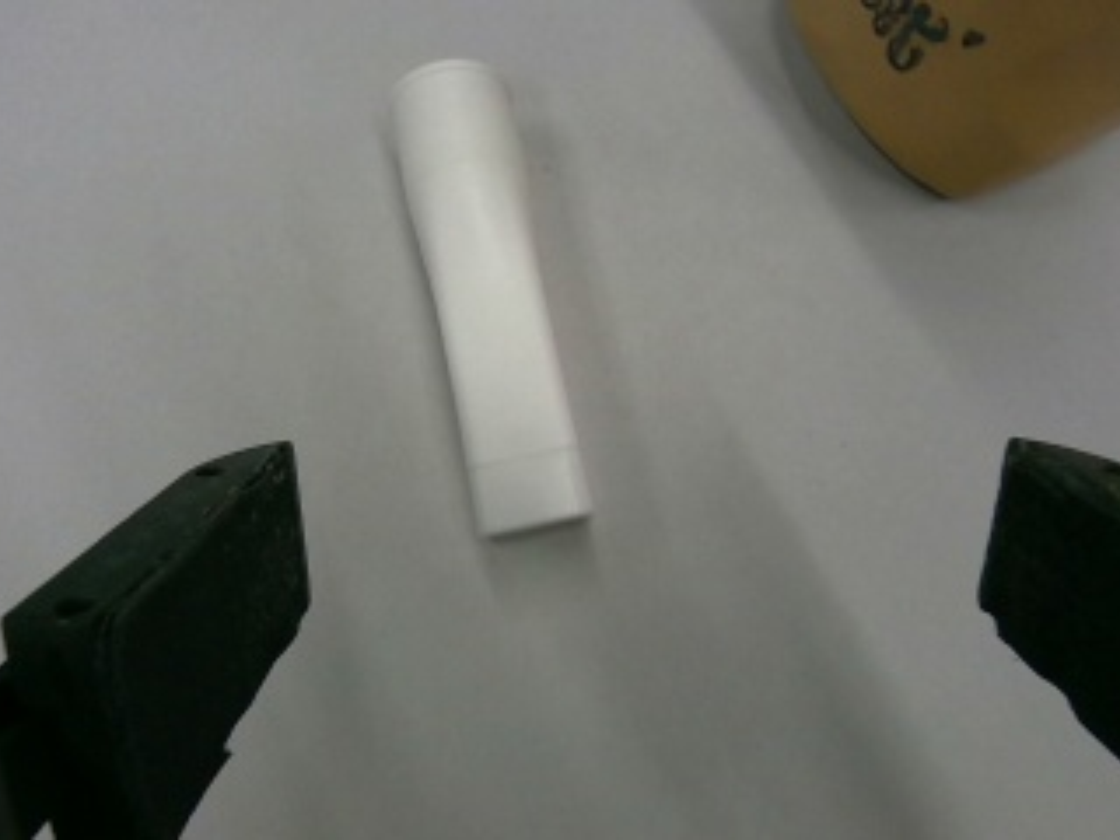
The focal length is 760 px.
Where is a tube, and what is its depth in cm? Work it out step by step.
Pixel: (488, 390)
Opposite edges: (440, 60), (534, 527)
Size in the image = √((534 − 440)² + (527 − 60)²) = 476 px
Real size ≈ 9.5 cm
Distance = focal length × real size / size in the image = 760 × 9.5 / 476 = 15.2 cm
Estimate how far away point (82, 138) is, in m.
0.163
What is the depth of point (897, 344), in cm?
15.5
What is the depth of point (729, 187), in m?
0.163
